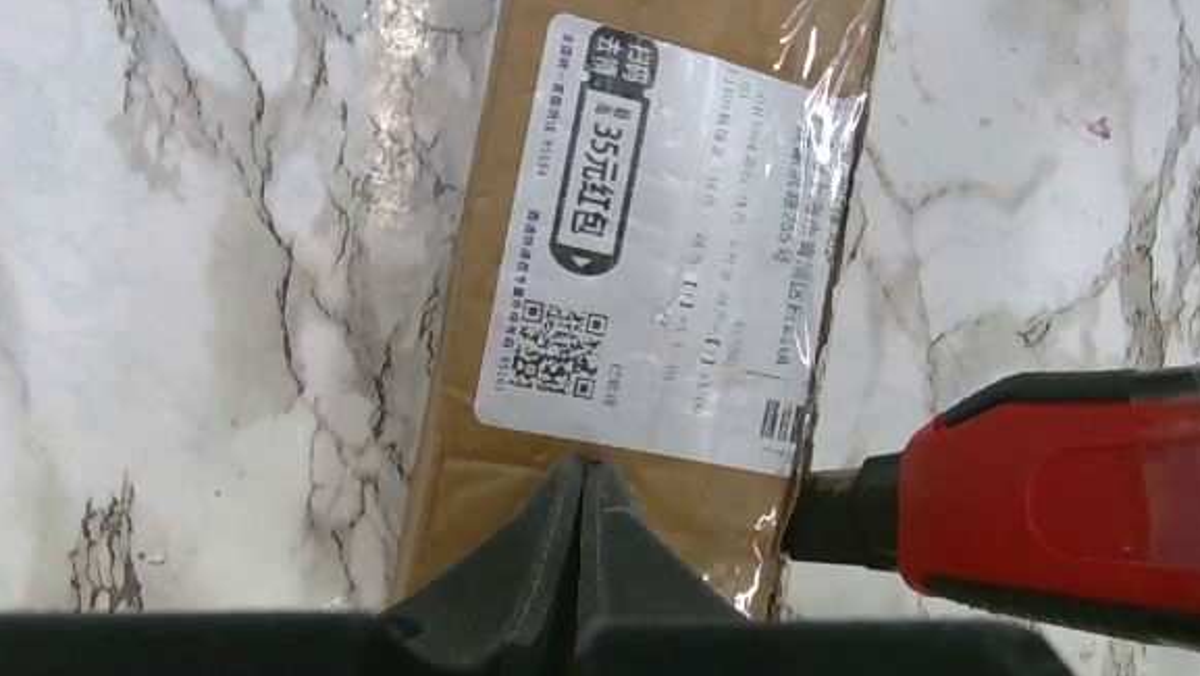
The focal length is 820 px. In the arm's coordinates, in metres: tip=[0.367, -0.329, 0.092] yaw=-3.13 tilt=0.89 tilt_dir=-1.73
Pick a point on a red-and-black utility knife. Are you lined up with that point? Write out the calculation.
Red-and-black utility knife: pixel (1101, 500)
Spot straight below the gripper: (540, 442)
Offset right in the image ≈ 0.051 m
Offset up in the image ≈ 0.004 m
Image right, in the arm's axes = (cos(yaw), sin(yaw)) = (cos(-3.13), sin(-3.13)) = (-1.000, -0.012)
Image up, in the arm's axes = (-sin(yaw), cos(yaw)) = (0.012, -1.000)
Move = offset right × image right + offset up × image up = 0.051 × (-1.000, -0.012) + 0.004 × (0.012, -1.000) = (-0.051, -0.005) m
New position = tip + move = (0.367, -0.329) + (-0.051, -0.005) = (0.316, -0.334) m
Length of the move = √((-0.051)² + (-0.005)²) = 0.051 m
Lined up (within 0.02 m)? 0.051 ≥ 0.02, so no
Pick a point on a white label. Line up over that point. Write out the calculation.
White label: pixel (666, 271)
Spot straight below the gripper: (540, 442)
Offset right in the image ≈ 0.015 m
Offset up in the image ≈ 0.038 m
Image right, in the arm's axes = (cos(yaw), sin(yaw)) = (cos(-3.13), sin(-3.13)) = (-1.000, -0.012)
Image up, in the arm's axes = (-sin(yaw), cos(yaw)) = (0.012, -1.000)
Move = offset right × image right + offset up × image up = 0.015 × (-1.000, -0.012) + 0.038 × (0.012, -1.000) = (-0.015, -0.038) m
New position = tip + move = (0.367, -0.329) + (-0.015, -0.038) = (0.352, -0.367) m
Length of the move = √((-0.015)² + (-0.038)²) = 0.041 m
Lined up already (within 0.02 m)? 0.041 ≥ 0.02, so no
